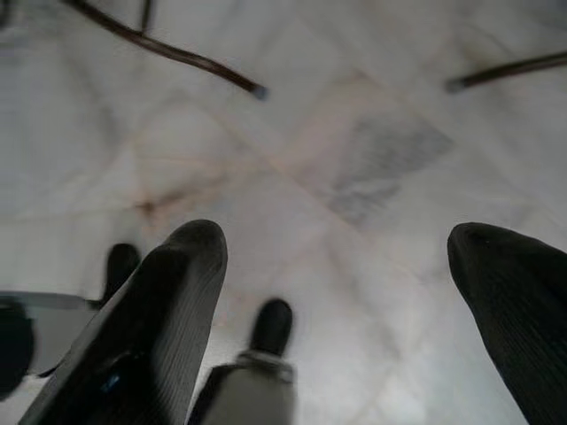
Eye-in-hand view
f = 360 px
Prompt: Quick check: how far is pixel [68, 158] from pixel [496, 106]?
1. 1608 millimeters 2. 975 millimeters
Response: 2.

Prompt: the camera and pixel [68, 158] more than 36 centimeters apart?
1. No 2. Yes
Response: 2.

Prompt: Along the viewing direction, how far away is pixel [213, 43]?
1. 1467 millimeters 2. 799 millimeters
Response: 2.

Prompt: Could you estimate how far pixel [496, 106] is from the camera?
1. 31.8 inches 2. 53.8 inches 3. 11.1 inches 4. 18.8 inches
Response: 1.

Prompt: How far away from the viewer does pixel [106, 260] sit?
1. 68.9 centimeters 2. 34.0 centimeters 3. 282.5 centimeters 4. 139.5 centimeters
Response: 1.

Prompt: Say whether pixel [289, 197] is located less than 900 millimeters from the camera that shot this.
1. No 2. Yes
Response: 2.

